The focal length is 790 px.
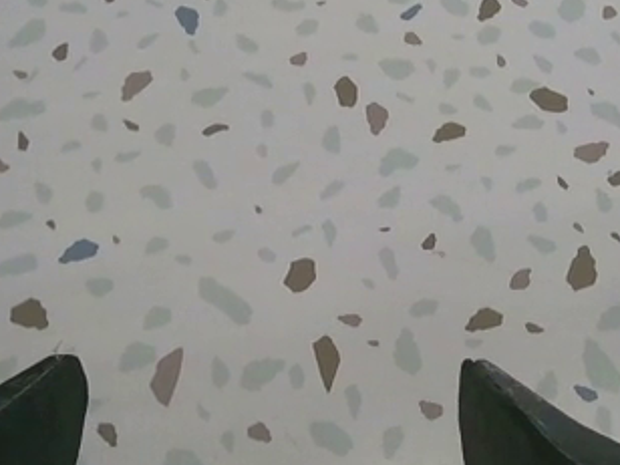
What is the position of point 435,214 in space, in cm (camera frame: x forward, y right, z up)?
(40.3, 6.4, 0.9)

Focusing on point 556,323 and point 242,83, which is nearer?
point 556,323

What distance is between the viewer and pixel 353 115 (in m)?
0.428

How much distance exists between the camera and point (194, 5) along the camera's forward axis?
460 millimetres

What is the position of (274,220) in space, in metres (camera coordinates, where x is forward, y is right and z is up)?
(0.399, -0.018, 0.006)

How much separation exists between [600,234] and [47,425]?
0.335 metres

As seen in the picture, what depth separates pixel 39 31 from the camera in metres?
0.449

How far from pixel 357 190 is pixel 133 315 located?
5.08 inches

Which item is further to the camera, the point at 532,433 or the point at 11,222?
the point at 11,222

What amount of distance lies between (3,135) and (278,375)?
197 millimetres

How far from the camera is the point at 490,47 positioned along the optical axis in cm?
45.2

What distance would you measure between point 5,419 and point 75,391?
0.108 feet

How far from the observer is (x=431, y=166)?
16.36 inches

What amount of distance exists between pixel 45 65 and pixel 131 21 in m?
0.055

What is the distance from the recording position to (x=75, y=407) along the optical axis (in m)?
0.142

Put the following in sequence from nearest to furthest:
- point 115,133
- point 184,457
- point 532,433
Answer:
point 532,433 < point 184,457 < point 115,133

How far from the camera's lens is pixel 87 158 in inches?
16.23

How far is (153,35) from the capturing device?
0.450 metres

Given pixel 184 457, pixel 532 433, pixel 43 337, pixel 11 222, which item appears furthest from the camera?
pixel 11 222

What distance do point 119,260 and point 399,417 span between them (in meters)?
0.155

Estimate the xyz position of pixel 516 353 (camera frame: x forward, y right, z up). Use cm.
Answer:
(37.0, 9.8, -5.7)

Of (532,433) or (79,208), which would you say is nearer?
(532,433)

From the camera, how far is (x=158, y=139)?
0.418 m
